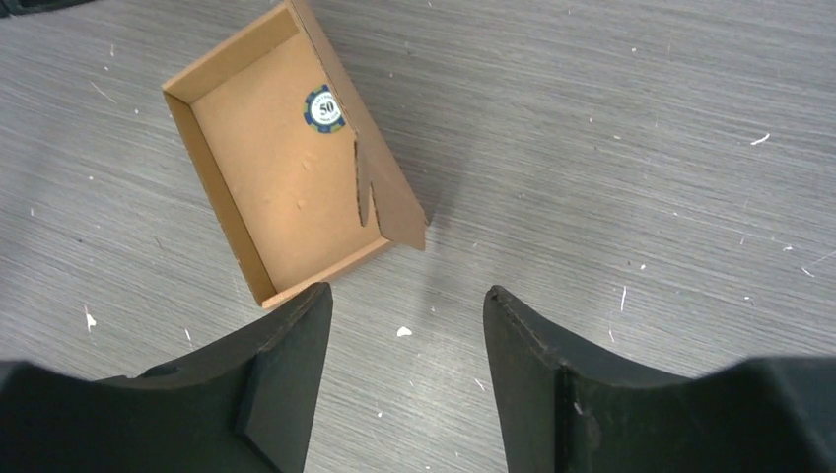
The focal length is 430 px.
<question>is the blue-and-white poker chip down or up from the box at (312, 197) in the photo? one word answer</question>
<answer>up</answer>
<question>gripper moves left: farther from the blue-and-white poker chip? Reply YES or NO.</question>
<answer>NO</answer>
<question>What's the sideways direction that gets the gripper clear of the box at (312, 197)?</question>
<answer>right</answer>
